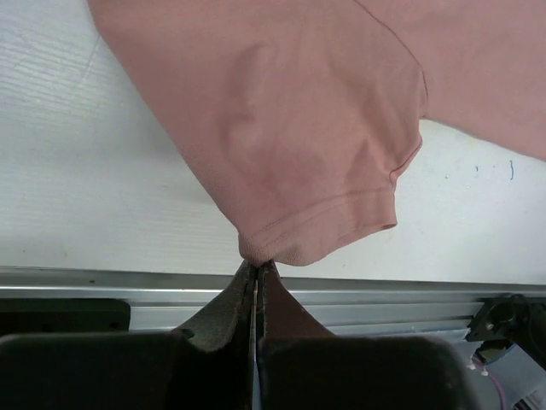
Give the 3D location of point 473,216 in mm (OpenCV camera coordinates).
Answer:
(188, 8, 318)

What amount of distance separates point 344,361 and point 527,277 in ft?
1.664

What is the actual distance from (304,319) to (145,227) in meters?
0.161

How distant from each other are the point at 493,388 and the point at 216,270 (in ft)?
1.962

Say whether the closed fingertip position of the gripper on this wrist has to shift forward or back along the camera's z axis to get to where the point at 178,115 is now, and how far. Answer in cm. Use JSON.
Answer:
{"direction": "forward", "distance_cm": 2.6}

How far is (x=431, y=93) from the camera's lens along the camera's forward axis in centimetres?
22.5

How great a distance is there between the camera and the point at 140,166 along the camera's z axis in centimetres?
19.2

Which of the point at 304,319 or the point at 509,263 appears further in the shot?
the point at 509,263

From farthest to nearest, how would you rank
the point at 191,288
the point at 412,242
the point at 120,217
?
1. the point at 412,242
2. the point at 191,288
3. the point at 120,217

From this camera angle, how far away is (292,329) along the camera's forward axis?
7.5cm

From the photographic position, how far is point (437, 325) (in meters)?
0.403

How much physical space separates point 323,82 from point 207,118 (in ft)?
0.237

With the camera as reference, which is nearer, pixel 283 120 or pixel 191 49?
pixel 191 49

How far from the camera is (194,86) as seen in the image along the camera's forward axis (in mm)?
172

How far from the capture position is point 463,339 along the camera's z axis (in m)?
0.439

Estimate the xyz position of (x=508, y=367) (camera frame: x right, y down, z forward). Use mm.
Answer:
(388, 269, 554)

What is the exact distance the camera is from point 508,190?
1.029 feet

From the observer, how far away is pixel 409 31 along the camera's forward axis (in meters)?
0.199

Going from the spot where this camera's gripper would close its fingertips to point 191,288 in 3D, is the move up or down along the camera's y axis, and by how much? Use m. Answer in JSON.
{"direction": "down", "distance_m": 0.036}

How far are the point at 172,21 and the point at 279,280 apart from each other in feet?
0.425

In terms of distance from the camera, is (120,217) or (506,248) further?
(506,248)

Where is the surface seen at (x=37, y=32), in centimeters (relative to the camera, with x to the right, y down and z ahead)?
(-10.8, -7.8, 14.8)

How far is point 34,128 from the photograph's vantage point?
0.543 ft

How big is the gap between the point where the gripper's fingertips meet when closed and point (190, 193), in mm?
85

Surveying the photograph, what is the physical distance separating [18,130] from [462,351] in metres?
0.543

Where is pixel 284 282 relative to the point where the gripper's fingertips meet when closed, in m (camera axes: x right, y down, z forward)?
(0.013, 0.038, 0.132)

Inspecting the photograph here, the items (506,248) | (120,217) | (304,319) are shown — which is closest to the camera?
(304,319)
